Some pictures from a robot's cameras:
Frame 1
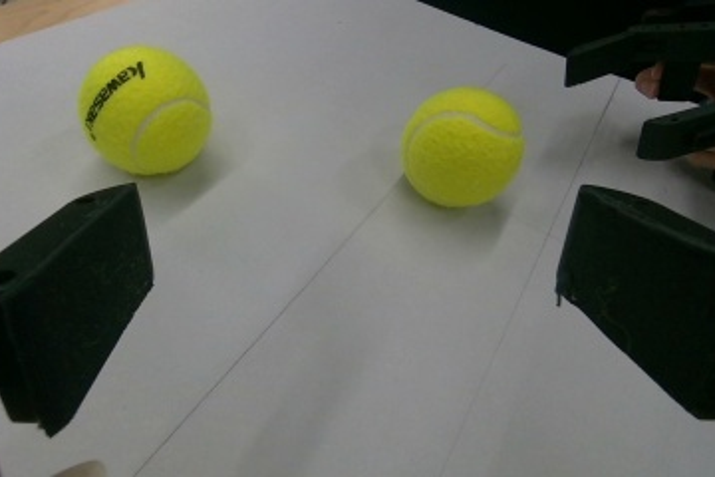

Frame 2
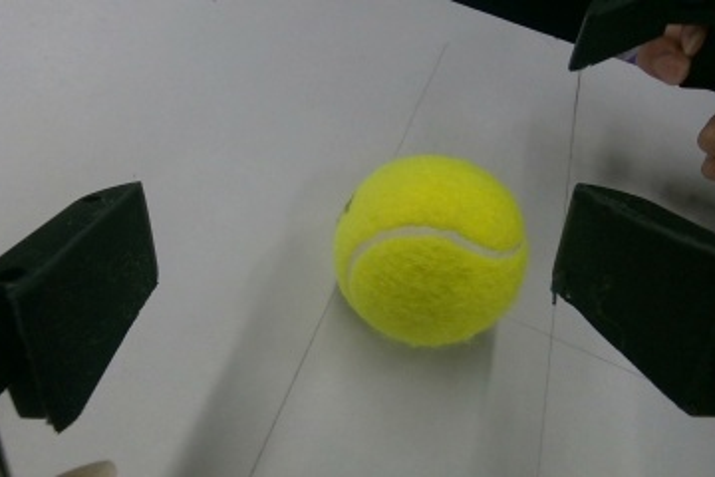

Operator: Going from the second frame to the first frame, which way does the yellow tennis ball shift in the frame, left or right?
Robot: left
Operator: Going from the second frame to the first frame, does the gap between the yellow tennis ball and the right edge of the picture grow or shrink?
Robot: grow
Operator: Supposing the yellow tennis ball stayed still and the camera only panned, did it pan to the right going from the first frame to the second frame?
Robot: no
